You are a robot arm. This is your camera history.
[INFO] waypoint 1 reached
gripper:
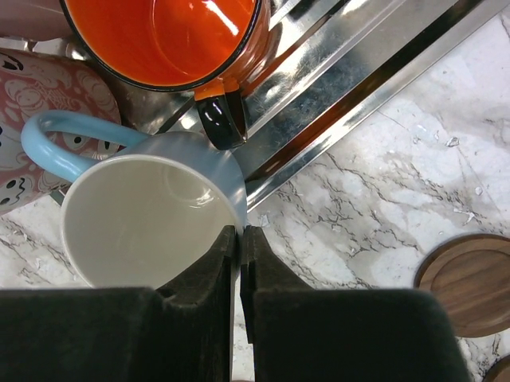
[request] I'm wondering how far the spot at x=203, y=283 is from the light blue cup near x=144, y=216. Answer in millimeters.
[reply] about 116 millimeters
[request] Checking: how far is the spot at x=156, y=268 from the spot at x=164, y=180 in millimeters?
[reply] about 55 millimeters
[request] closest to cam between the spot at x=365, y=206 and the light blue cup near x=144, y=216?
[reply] the light blue cup near x=144, y=216
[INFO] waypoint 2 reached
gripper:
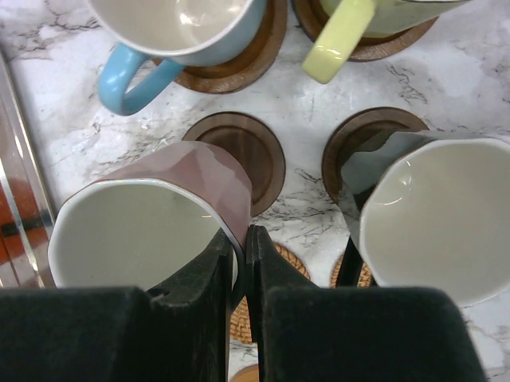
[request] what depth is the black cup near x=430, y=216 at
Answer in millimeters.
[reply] about 205 millimeters
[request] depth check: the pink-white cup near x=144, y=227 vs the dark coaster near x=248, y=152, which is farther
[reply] the dark coaster
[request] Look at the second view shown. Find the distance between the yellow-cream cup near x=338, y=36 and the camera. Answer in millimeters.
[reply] about 132 millimeters
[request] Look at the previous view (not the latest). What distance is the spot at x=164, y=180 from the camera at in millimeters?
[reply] about 199 millimeters
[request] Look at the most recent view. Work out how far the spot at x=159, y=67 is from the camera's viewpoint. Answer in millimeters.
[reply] about 185 millimeters
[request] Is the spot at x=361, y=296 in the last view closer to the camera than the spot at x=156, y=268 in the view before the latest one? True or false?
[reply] true
